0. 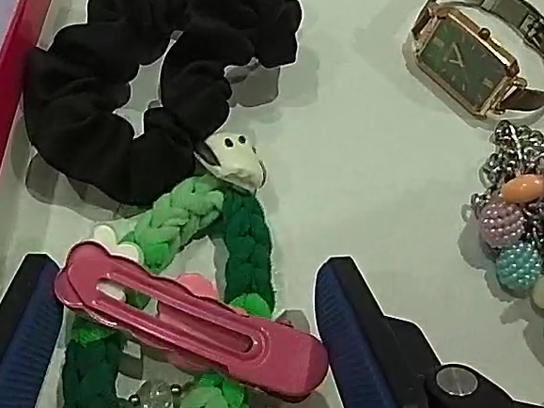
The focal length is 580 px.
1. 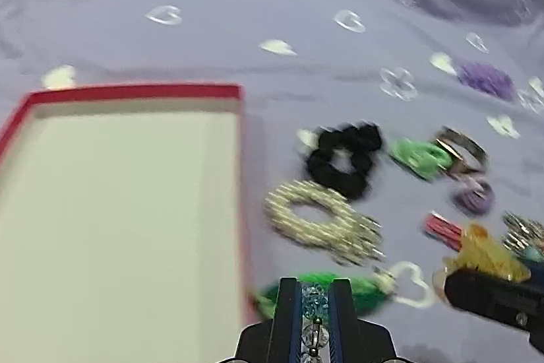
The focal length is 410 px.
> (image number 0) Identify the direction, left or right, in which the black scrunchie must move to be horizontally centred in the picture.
Right
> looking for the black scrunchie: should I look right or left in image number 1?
Right
